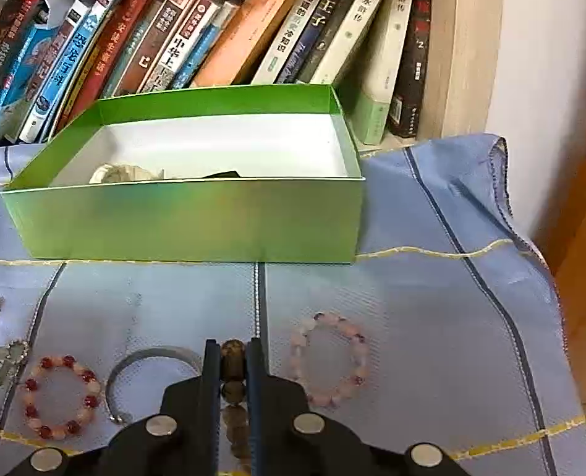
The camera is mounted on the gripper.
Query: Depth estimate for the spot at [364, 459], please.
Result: 6.2 centimeters.
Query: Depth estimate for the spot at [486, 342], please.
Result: 21.7 centimeters.
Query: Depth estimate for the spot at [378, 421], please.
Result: 18.5 centimeters.
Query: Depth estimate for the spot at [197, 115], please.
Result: 40.9 centimeters.
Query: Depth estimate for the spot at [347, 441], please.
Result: 6.7 centimeters.
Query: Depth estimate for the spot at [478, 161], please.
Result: 30.9 centimeters.
